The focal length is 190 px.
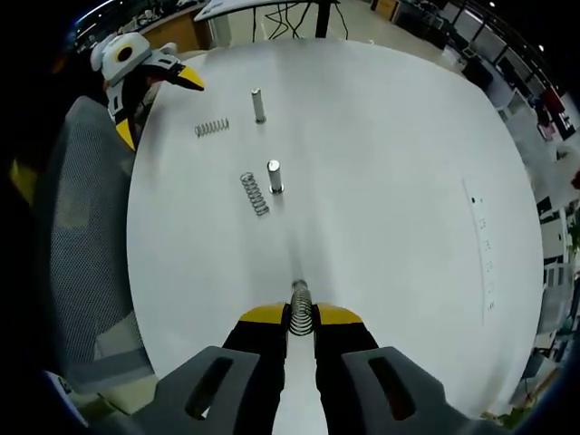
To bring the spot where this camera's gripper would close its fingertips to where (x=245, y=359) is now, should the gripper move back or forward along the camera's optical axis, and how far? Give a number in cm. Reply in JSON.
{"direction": "back", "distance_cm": 7.2}

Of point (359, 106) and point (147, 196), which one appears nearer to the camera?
point (147, 196)

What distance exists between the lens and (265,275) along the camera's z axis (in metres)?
0.20

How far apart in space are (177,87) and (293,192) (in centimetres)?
35.8

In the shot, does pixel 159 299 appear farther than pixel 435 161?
No

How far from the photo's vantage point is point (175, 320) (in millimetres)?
185

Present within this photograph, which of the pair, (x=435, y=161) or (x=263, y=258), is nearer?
(x=263, y=258)

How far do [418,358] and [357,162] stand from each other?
299 millimetres

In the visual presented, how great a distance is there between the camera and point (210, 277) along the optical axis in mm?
201

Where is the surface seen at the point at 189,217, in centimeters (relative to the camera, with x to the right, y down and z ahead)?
(-13.5, -0.6, 21.6)

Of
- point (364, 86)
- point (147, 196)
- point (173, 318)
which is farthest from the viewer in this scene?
point (364, 86)

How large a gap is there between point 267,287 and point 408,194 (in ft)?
0.72

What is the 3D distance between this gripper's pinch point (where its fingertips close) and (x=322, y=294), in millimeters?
83

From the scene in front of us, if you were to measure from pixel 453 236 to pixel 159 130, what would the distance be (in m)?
0.52

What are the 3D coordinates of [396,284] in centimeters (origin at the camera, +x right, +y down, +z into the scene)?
(12.4, 7.8, 20.8)

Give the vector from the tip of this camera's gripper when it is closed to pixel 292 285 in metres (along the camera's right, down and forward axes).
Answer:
(-0.009, 0.008, 0.079)

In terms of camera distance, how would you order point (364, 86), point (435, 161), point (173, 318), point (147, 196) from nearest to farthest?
point (173, 318), point (147, 196), point (435, 161), point (364, 86)

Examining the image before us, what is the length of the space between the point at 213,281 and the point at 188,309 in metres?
0.05

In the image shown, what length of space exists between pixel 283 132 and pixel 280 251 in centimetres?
16.0

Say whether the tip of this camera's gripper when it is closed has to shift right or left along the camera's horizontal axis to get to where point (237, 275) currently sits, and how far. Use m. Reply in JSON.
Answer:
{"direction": "left", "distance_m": 0.071}

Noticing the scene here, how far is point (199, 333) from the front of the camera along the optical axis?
184 mm

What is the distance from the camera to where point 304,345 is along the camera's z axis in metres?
0.19

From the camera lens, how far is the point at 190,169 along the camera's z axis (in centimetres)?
23.0

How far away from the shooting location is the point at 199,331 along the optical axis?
0.18m

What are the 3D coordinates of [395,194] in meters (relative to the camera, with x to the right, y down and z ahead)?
(0.133, -0.037, 0.234)

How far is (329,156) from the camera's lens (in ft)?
0.79

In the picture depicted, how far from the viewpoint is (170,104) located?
0.26 metres
